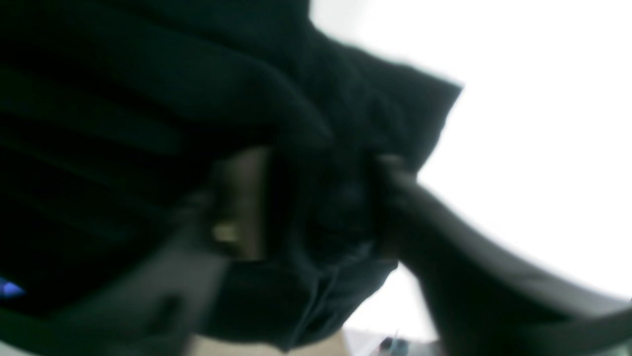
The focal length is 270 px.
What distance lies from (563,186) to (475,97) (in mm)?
124

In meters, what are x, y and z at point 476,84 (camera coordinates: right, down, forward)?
(0.116, -0.068, 0.195)

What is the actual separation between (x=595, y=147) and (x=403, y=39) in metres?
0.20

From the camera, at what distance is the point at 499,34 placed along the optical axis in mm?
189

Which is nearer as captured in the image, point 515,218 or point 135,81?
point 135,81

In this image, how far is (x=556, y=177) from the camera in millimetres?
229

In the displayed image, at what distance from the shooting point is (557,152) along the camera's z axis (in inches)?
8.78

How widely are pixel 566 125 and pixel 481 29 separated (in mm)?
113

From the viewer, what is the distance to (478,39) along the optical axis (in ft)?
0.62

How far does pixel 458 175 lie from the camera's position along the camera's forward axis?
21.0 cm

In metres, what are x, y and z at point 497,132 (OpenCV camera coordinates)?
(0.140, -0.035, 0.208)

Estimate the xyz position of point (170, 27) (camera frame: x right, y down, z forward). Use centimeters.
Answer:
(-5.9, -6.1, 10.9)

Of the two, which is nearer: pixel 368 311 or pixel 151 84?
pixel 151 84

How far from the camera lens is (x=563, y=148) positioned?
0.733ft

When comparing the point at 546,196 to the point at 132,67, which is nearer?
the point at 132,67

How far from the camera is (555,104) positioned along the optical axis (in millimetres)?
212

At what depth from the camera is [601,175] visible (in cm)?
23.8

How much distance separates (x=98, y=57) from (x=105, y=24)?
0.044ft

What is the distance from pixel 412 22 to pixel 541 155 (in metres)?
0.15

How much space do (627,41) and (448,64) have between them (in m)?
0.16

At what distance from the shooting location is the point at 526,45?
0.20 m
